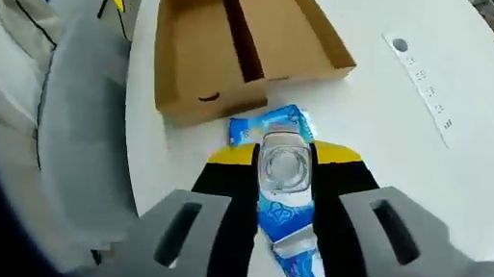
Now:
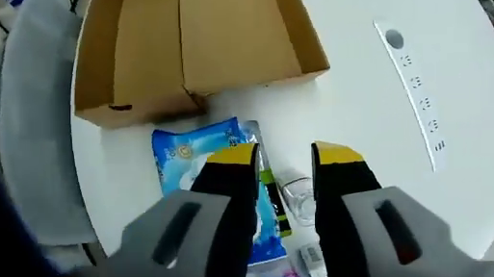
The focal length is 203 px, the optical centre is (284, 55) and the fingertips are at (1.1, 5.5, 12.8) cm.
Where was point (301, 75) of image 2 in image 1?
[334, 71]
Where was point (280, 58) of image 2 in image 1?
[317, 58]
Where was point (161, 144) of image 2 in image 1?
[237, 128]
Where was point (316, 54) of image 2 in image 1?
[344, 55]
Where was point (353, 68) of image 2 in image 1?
[370, 69]
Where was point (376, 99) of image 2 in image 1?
[390, 89]
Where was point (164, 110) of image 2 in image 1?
[239, 100]
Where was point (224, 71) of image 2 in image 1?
[284, 67]
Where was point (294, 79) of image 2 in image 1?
[328, 75]
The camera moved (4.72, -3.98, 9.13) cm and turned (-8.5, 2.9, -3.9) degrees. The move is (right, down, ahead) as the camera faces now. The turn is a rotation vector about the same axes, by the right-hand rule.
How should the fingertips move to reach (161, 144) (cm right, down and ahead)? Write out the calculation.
Same point in image 1: (237, 128)
Lens distortion: too large to triangulate
Depth: about 16.9 cm
Right of the camera: about -12.9 cm
Down from the camera: about 9.4 cm
Offset = (right, down, depth) - fingertips = (-12.9, 9.4, 16.9) - (1.1, 5.5, 12.8) = (-14.0, 3.9, 4.1) cm
Is that point where the fingertips would close? no
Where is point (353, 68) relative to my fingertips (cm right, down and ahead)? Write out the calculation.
Same point in image 1: (370, 69)
Lens distortion: small
With the camera's turn undone = (370, 69) rotated by (8.5, -2.9, 3.9) degrees = (358, 44)
Shift in y = 44 - 68 = -24 px
Pixels from centre = 44 - 55 = -11 px
Depth = (focal length * move down - pixels from centre * move ahead) / shift = (203 * (-3.98) - (-11) * 9.13) / (-24) = (-807.94 - (-100.43)) / (-24) = -707.51 / (-24) = 29.5 cm
Right of the camera: about 10.5 cm
Down from the camera: about 2.0 cm
Offset = (right, down, depth) - fingertips = (10.5, 2.0, 29.5) - (1.1, 5.5, 12.8) = (9.4, -3.5, 16.7) cm
Is that point where the fingertips would close? no
